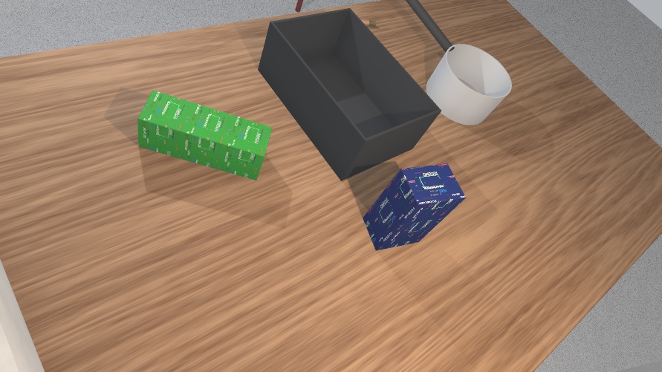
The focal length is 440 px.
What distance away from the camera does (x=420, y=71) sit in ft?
3.587

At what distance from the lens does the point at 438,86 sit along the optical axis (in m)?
1.009

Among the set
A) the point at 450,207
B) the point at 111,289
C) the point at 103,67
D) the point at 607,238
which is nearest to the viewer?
the point at 111,289

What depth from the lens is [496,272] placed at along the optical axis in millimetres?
824

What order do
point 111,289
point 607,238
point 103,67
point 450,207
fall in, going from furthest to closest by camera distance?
point 607,238, point 103,67, point 450,207, point 111,289

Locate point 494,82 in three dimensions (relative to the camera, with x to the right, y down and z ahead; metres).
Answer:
(0.395, -0.249, 1.072)

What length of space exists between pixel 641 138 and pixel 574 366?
3.246ft

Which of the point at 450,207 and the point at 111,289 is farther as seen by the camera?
the point at 450,207

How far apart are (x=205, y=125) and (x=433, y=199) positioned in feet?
1.223

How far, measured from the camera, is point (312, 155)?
83.5 cm

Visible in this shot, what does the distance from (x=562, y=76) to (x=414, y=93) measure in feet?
2.285

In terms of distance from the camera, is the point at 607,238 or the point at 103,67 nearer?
the point at 103,67

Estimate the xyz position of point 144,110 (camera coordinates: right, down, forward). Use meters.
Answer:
(-0.287, -0.116, 0.683)

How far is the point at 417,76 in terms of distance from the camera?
107.8cm

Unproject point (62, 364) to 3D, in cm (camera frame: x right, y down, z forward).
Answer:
(-32.1, 21.4, 53.1)

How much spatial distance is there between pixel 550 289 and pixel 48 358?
2.671ft

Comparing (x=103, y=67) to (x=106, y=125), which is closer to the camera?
(x=106, y=125)

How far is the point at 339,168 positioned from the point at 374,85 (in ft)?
0.789

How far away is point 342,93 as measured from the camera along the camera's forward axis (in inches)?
37.47

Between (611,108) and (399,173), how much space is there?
97.4 centimetres

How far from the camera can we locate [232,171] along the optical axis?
751mm

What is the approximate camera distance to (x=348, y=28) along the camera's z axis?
37.33 inches

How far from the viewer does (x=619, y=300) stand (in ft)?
6.680
